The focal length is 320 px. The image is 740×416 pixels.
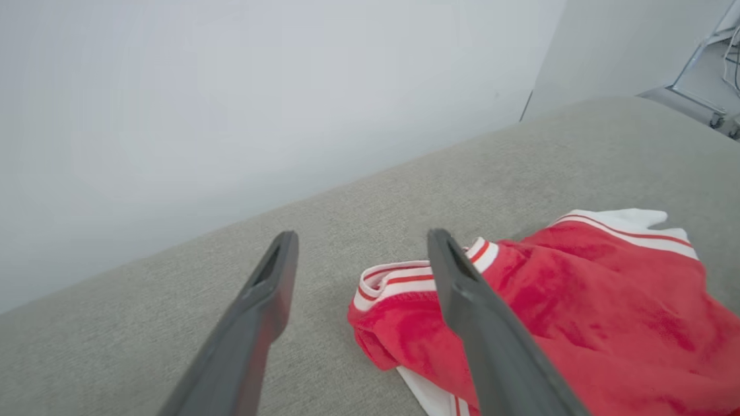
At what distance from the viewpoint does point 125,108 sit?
33.1 centimetres

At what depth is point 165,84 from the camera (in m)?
0.34

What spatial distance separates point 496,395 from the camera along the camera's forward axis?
6.2cm

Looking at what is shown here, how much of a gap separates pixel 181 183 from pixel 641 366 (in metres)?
0.47

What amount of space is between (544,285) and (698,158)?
41.7 centimetres

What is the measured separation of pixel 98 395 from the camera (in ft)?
0.73

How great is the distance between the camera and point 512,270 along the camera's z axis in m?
0.21

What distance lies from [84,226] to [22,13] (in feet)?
0.77

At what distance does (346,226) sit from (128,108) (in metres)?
0.26

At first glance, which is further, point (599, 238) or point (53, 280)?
point (53, 280)

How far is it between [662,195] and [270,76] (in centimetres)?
48.0

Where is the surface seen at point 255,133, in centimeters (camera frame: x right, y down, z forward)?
(-15.1, -9.8, 42.7)

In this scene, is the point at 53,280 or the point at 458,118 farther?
the point at 458,118

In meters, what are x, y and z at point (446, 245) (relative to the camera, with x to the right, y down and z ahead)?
(0.023, 0.011, 0.095)

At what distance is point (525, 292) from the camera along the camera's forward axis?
0.664 feet

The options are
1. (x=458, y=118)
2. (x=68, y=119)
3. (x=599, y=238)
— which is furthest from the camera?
(x=458, y=118)

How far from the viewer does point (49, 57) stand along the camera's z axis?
0.900 ft

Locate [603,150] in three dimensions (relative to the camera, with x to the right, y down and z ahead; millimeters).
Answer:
(312, -77, 427)

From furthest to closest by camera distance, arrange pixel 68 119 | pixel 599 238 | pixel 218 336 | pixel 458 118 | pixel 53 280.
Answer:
pixel 458 118 > pixel 53 280 > pixel 68 119 > pixel 599 238 > pixel 218 336

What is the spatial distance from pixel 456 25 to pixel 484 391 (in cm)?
54.1

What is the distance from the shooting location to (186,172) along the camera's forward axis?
40.8 cm

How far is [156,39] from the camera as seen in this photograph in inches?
12.27
